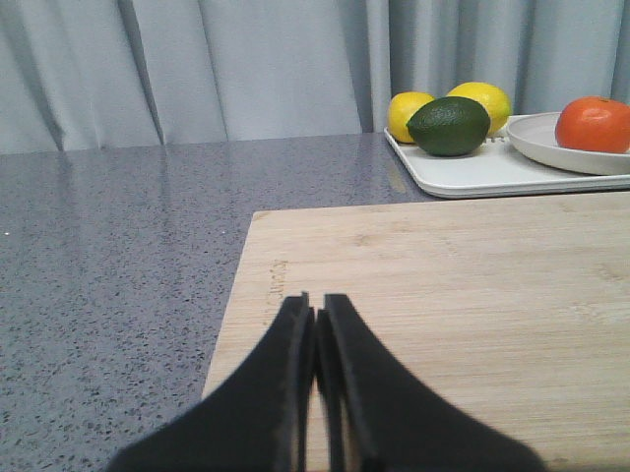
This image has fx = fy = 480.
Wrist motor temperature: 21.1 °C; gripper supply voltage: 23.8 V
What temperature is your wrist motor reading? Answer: My wrist motor is reading 21.1 °C.
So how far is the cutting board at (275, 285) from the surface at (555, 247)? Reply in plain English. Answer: A straight line from the cutting board at (275, 285) to the surface at (555, 247) would be 18cm long.
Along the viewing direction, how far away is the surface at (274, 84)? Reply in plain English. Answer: The surface at (274, 84) has a depth from the camera of 67cm.
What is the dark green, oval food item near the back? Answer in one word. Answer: Avocado
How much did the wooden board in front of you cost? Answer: I can't tell what the wooden board cost from a photo.
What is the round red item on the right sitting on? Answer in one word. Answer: Plate
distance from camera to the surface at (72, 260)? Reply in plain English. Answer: The estimated depth of the surface at (72, 260) from the camera is 37cm.
